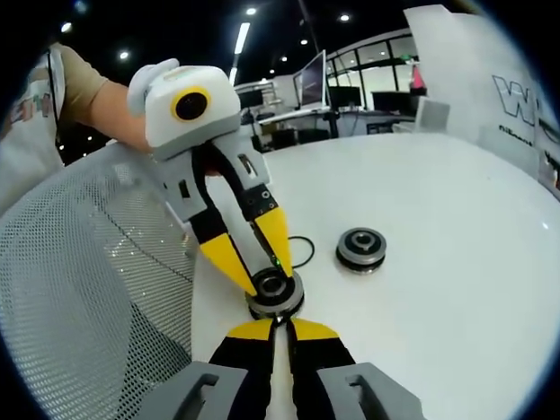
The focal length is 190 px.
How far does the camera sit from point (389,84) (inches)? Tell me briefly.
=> Looking through the camera, point (389,84) is about 87.4 in away.
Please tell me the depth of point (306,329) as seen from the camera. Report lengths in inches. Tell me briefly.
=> The distance between the lens and point (306,329) is 3.3 in.
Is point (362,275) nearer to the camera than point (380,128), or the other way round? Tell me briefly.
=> Of point (380,128) and point (362,275), nearest the camera position is point (362,275).
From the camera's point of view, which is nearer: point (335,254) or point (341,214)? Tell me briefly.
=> From the camera's viewpoint, the closer of point (335,254) and point (341,214) is point (335,254).
